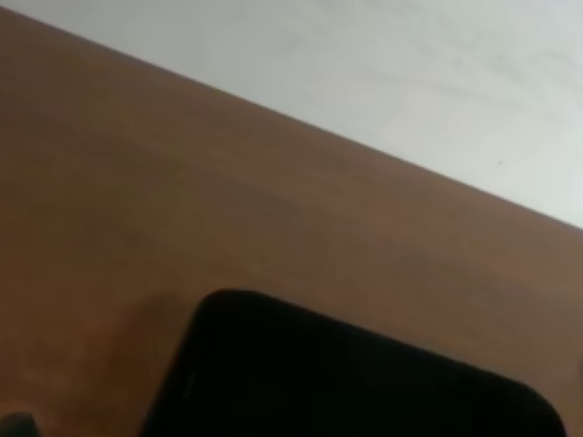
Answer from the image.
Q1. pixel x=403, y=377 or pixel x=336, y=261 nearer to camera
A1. pixel x=403, y=377

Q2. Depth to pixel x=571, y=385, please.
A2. about 0.411 meters

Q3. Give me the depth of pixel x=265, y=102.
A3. about 0.637 meters

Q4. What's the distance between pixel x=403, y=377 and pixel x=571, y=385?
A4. about 0.129 meters

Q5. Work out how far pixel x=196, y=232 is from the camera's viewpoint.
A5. about 0.431 meters

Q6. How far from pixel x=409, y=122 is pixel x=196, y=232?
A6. about 0.272 meters

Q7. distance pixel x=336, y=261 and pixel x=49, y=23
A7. about 0.380 meters

